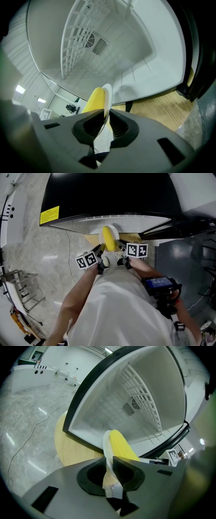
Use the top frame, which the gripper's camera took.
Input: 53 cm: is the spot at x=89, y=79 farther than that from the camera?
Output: no
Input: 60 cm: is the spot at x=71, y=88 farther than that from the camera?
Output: no
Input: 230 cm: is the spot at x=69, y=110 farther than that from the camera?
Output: yes
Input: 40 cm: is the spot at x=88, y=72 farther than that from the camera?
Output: no
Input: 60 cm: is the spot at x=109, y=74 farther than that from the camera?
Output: no
